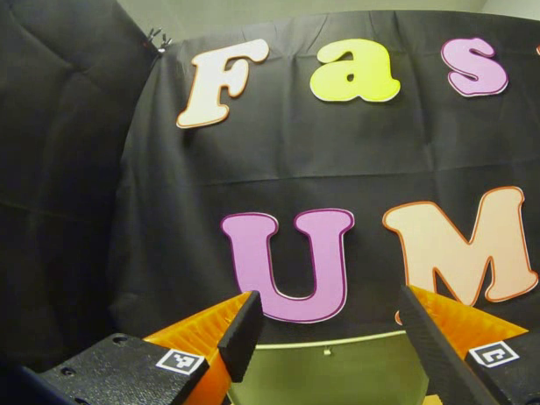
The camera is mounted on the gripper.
(1) Need to know the nearer one: point (463, 167) or point (263, 144).
Solution: Point (463, 167).
(2) If I'm looking through this camera, how far away is point (298, 155)?
Solution: 59.2 cm.
(3) For the log: distance between point (298, 155) and point (532, 152)?
Solution: 56.3 cm.
